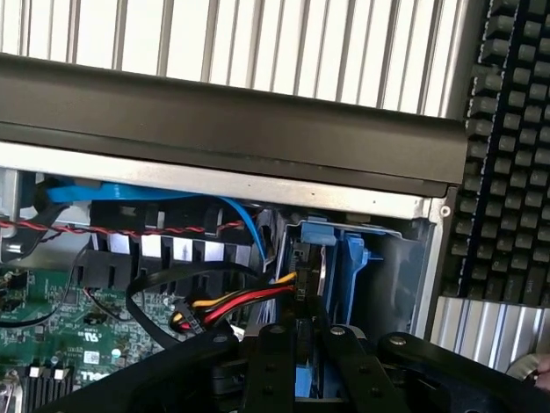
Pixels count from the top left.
the depth at the spot at (329, 271)?
Answer:
20.9 centimetres
distance camera the spot at (130, 85)
Answer:
14.6 centimetres
Check whether the distance from the camera to the spot at (252, 139) exceeds 7 centimetres. Answer yes or no.
Answer:
yes
